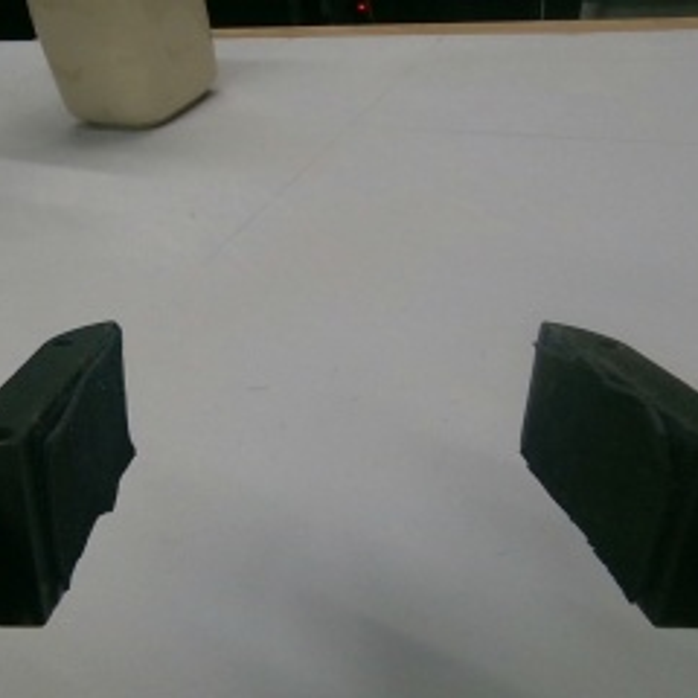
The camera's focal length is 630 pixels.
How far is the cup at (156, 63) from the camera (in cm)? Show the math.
Physical size ≈ 9.6 cm
Opposite edges: (50, 63), (216, 63)
Size in pixels = 216 - 50 = 166 px
Distance = focal length · physical size / size in pixels = 630 · 9.6 / 166 = 36.4 cm
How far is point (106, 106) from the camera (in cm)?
36.6
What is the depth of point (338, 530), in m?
0.149
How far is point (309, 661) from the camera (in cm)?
12.7
